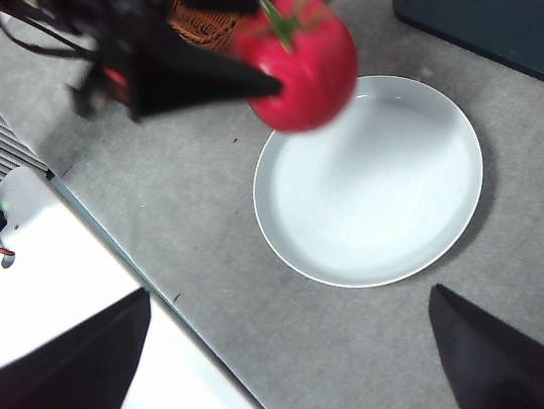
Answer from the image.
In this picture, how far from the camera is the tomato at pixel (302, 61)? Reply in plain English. In camera coordinates, the tomato at pixel (302, 61) has a depth of 9.0 inches.
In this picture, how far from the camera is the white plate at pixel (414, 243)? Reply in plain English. In camera coordinates, the white plate at pixel (414, 243) has a depth of 13.5 inches.
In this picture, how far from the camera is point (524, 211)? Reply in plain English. In camera coordinates, point (524, 211) has a depth of 12.7 inches.
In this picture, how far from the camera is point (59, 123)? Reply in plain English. In camera coordinates, point (59, 123) has a depth of 22.5 inches.
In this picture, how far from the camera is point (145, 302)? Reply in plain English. In camera coordinates, point (145, 302) has a depth of 4.8 inches.
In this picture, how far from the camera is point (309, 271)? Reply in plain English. In camera coordinates, point (309, 271) has a depth of 14.1 inches.
